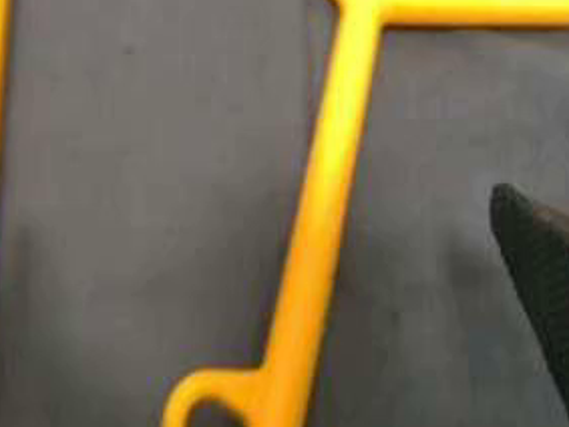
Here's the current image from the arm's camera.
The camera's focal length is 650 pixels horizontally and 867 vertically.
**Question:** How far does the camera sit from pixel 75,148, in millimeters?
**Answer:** Maybe 166mm.

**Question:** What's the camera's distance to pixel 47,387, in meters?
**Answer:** I'd say 0.152m.

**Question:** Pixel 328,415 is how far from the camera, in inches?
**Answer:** Estimated at 6.3in.

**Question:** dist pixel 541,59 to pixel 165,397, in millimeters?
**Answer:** Roughly 120mm in a straight line.

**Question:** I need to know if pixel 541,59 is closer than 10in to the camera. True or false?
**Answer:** true

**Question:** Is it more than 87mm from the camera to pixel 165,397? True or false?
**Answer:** true

